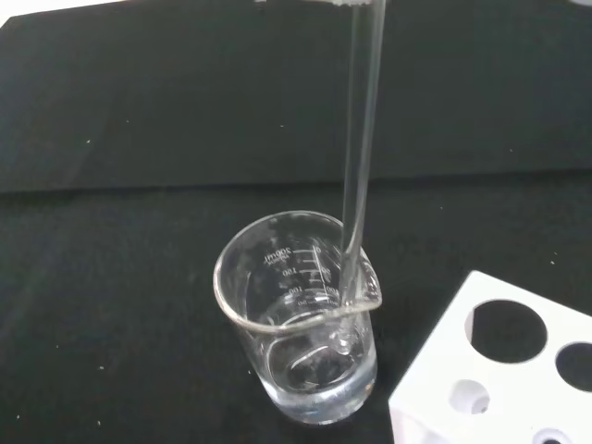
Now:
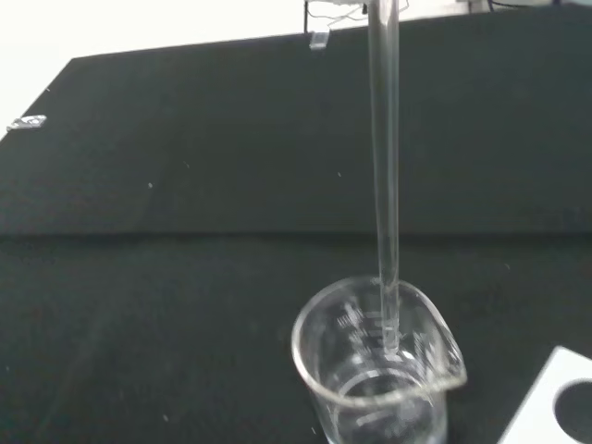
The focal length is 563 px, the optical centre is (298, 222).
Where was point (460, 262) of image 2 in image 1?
[396, 208]
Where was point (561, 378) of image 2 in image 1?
[475, 300]
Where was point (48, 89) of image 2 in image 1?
out of view
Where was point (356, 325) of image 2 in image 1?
[286, 264]
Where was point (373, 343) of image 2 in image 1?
[304, 283]
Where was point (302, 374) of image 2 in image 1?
[223, 304]
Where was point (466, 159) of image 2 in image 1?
[407, 110]
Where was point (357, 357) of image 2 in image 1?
[288, 297]
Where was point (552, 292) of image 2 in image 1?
[483, 233]
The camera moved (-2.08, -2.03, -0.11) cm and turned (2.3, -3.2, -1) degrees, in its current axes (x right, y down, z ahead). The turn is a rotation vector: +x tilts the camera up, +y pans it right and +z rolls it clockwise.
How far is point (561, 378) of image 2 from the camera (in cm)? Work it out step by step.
In image 1: (475, 300)
Lens distortion: small
Without the rotation = (475, 300) rotated by (-2.3, 3.2, 1) degrees = (510, 328)
Disparity in x = 510 - 561 = -51 px
Pixels from centre = 510 - 298 = 212 px
Depth = (focal length * move right - pixels from centre * move ahead) / disparity = (563 * (-2.08) - 212 * (-0.11)) / (-51) = (-1171.04 - (-23.32)) / (-51) = -1147.72 / (-51) = 22.5 cm
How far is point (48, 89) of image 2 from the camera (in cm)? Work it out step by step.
In image 1: out of view, so can't triangulate
Depth: about 70.9 cm
